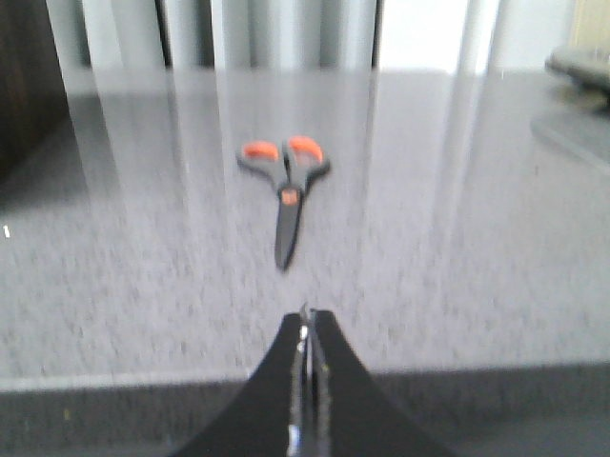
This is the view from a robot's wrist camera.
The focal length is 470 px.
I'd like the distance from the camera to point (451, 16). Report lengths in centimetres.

70.3 cm

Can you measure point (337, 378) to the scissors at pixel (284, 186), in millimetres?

262 mm

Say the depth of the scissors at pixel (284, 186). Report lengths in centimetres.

33.8 cm

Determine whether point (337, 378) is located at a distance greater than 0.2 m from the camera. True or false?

false

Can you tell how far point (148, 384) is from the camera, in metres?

0.189 m

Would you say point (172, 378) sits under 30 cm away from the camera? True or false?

true

